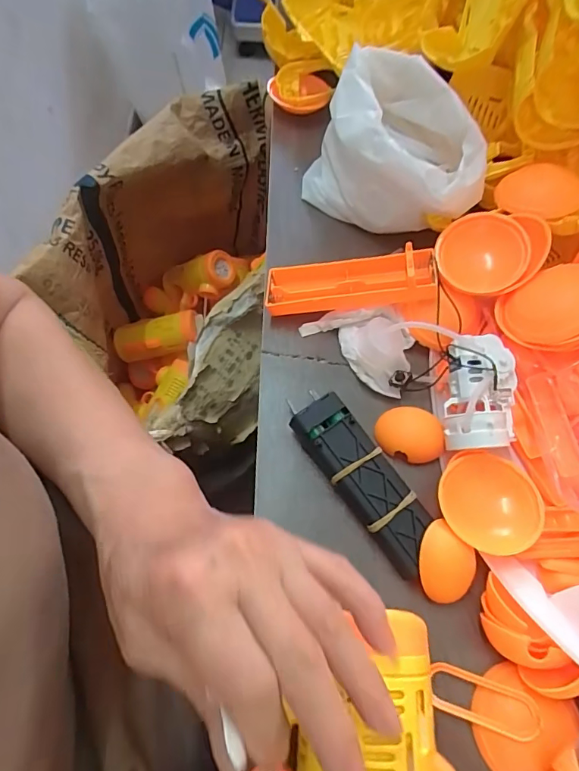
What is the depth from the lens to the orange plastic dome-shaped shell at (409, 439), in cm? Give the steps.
Opposite edges: (374, 435), (444, 435)
Actual size parallel to the image plane ~ 4.3 cm
Size in the image = 444 - 374 = 70 px
Focal length ~ 460 px
Distance from the camera = focal length * actual size / size in the image = 460 * 4.3 / 70 = 28.3 cm
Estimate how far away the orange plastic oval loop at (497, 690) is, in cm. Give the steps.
Opposite edges: (430, 674), (540, 717)
Actual size parallel to the image plane ~ 5.8 cm
Size in the image = sqrt((540 - 430)**2 + (717 - 674)**2) = 118 px
Distance from the camera = focal length * actual size / size in the image = 460 * 5.8 / 118 = 22.6 cm
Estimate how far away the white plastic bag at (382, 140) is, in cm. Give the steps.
Opposite edges: (392, 50), (392, 234)
Actual size parallel to the image plane ~ 13.4 cm
Size in the image = 234 - 50 = 184 px
Distance from the camera = focal length * actual size / size in the image = 460 * 13.4 / 184 = 33.5 cm
